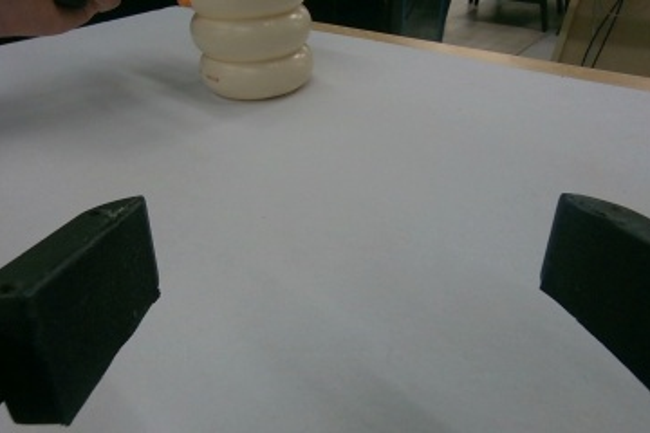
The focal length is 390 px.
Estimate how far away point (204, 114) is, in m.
0.324
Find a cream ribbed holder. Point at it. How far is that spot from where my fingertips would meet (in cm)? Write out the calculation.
Where the fingertips would meet: at (351, 239), depth ≈ 11.2 cm
Cream ribbed holder: at (248, 31), depth ≈ 29.9 cm
Forward = object depth − fingertip depth = 29.9 − 11.2 = 18.7 cm
Right of the fingertips ≈ -6.4 cm
Down from the fingertips ≈ -14.8 cm
Total distance = √(forward² + right² + down²) = √(18.7² + (-6.4)² + (-14.8)²) = 24.7 cm
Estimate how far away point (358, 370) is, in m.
0.144
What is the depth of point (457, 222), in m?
0.205
